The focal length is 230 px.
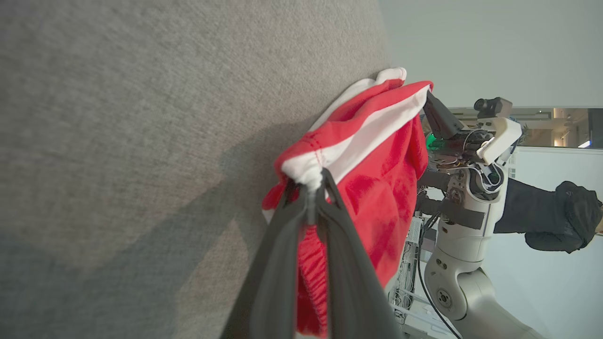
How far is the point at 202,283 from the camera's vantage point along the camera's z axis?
9.9 centimetres

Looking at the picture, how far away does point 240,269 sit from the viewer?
116 mm

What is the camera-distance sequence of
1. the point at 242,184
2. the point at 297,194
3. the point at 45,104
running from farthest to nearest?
the point at 242,184
the point at 297,194
the point at 45,104

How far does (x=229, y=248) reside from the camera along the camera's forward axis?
0.11 meters

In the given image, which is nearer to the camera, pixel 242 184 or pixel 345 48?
pixel 242 184

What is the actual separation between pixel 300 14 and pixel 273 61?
40 millimetres

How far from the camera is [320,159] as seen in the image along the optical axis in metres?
0.09

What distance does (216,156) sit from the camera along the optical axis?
95mm

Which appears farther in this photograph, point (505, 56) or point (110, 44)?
point (505, 56)

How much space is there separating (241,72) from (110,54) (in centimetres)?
4.8

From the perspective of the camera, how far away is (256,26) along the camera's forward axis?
10.4 cm

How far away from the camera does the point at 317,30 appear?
0.15 meters

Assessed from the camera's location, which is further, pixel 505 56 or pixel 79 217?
pixel 505 56

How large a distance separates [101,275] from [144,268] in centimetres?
1.3

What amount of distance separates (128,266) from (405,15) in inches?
31.09

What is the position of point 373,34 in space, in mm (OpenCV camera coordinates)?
(80, -142, 250)

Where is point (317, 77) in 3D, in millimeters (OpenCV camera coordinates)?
(11, -57, 153)

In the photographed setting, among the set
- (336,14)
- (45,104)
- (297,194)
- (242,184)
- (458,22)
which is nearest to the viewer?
(45,104)

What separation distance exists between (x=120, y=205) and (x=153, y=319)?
48 millimetres

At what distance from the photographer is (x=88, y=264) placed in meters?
0.06

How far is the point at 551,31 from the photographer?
0.56 m

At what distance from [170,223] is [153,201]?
0.037 ft

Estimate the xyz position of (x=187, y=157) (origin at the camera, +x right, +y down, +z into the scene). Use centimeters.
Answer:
(-4.2, -0.2, 8.5)
